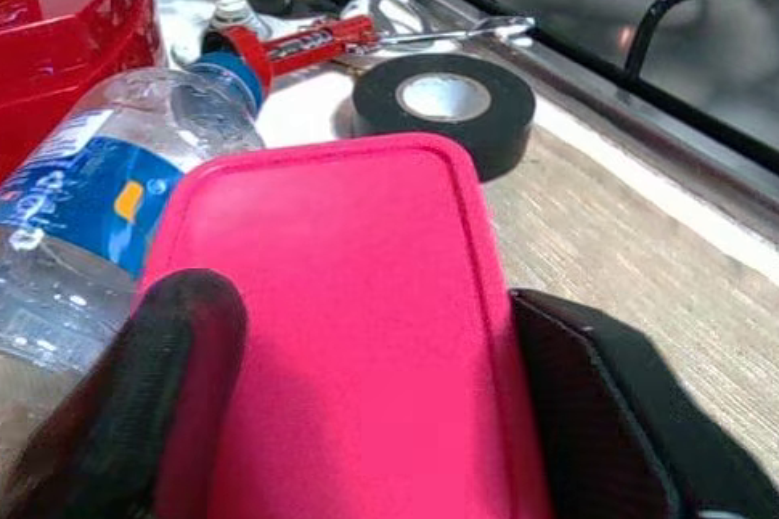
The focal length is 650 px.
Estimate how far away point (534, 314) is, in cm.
9.4
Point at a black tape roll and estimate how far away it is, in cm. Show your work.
Position in the image: (444, 105)
Edges: (361, 76), (527, 135)
Size in pixels = √((527 - 361)² + (135 - 76)²) = 176 px
True size ≈ 7.4 cm
Distance from the camera = focal length · true size / size in pixels = 650 · 7.4 / 176 = 27.3 cm
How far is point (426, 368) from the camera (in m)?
0.098
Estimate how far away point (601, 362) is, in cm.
7.3
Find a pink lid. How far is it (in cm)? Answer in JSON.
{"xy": [350, 339], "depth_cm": 10.5}
